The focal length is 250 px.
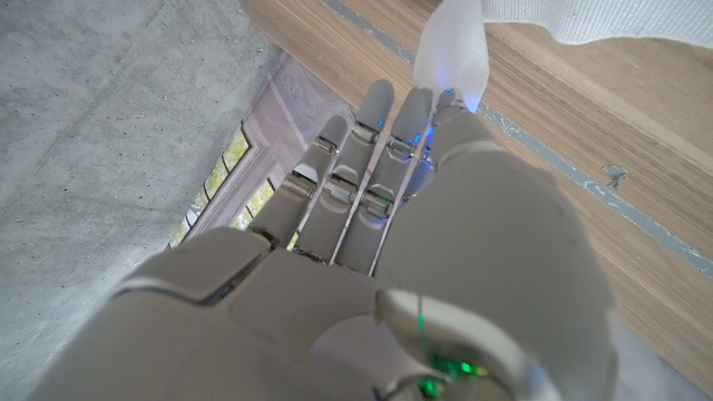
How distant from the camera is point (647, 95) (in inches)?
5.33

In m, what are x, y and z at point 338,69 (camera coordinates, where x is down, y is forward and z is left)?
(-0.218, 0.418, 0.039)

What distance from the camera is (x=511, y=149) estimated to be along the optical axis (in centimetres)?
25.6

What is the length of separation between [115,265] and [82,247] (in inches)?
4.86

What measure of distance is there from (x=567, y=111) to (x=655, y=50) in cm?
5.9

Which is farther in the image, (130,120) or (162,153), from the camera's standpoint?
(162,153)

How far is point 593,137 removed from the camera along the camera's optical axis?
179 millimetres

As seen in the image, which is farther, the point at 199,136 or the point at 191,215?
the point at 199,136

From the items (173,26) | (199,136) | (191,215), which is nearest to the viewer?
(173,26)

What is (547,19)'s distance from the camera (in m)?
0.138

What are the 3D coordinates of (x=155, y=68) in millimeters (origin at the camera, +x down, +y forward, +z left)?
(-247, 470, 390)

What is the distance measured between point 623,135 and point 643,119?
1.7 centimetres

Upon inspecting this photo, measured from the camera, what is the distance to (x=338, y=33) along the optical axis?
32.4cm

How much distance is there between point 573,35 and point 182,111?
2.246 feet

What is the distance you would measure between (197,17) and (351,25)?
1.254 feet

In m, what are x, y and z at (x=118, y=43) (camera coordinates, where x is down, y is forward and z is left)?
(-0.252, 0.409, 0.400)

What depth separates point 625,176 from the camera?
0.185 metres

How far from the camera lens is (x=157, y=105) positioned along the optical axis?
514 millimetres

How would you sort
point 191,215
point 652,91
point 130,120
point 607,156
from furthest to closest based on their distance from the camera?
1. point 191,215
2. point 130,120
3. point 607,156
4. point 652,91

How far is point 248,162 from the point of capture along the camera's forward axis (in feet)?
1.796

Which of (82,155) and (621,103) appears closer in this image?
(621,103)

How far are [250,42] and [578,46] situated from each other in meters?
0.650

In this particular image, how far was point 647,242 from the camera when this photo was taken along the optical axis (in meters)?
0.224
